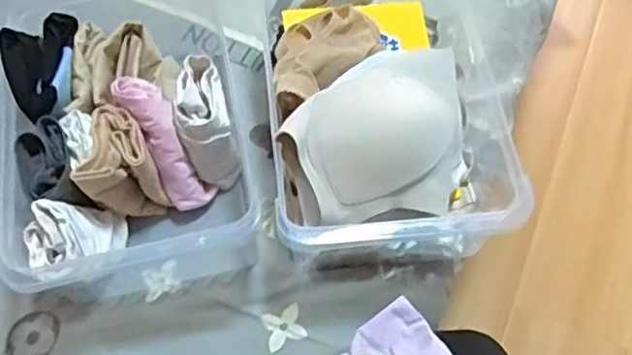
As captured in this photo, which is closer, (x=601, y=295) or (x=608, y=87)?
(x=601, y=295)

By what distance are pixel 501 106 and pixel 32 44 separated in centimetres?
52.5

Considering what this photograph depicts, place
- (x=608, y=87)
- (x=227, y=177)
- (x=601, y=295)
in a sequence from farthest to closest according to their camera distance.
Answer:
(x=608, y=87) → (x=601, y=295) → (x=227, y=177)

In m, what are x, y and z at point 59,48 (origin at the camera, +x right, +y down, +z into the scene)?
(-0.261, -0.132, 0.639)

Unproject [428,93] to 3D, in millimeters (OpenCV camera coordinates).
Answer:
(108, -80, 600)

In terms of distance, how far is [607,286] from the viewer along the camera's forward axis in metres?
1.12

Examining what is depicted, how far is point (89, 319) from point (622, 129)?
1.10 meters

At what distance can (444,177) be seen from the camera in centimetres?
59.8

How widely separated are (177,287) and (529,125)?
0.84 m

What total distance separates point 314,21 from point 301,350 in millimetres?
340

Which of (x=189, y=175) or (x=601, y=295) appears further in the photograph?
(x=601, y=295)

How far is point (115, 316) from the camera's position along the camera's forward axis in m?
0.62

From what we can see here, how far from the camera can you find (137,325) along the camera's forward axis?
1.998 ft

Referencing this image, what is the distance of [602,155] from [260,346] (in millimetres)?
917

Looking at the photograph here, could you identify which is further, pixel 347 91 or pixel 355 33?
pixel 355 33

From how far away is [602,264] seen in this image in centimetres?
113.9

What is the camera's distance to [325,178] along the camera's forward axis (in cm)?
57.7

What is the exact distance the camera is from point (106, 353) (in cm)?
59.1

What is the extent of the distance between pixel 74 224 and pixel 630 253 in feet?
3.22

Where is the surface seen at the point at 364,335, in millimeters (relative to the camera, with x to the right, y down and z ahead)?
(42, 134, 533)

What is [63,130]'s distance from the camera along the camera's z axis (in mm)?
620

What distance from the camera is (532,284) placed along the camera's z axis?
1.13m

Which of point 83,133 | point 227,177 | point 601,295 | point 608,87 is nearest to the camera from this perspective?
point 83,133
